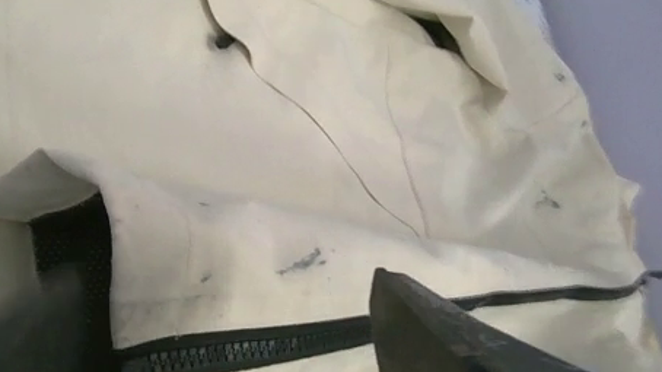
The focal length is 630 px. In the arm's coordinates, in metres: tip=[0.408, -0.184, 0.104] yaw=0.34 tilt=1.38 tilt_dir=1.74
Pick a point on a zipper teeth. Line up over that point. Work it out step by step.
Zipper teeth: at (247, 350)
Where the gripper would land: (170, 307)
Error right in the picture ≈ 0.030 m
Error up in the picture ≈ -0.006 m
Picture right, in the arm's axes = (cos(yaw), sin(yaw)) = (cos(0.34), sin(0.34)) = (0.943, 0.333)
Picture up, in the arm's axes = (-sin(yaw), cos(yaw)) = (-0.333, 0.943)
Move = error right · picture right + error up · picture up = 0.030 · (0.943, 0.333) + (-0.006) · (-0.333, 0.943) = (0.030, 0.004) m
New position = tip + move = (0.408, -0.184) + (0.030, 0.004) = (0.438, -0.180) m
Length of the move = √(0.030² + 0.004²) = 0.030 m
Lined up already (within 0.02 m)? 0.030 ≥ 0.02, so no
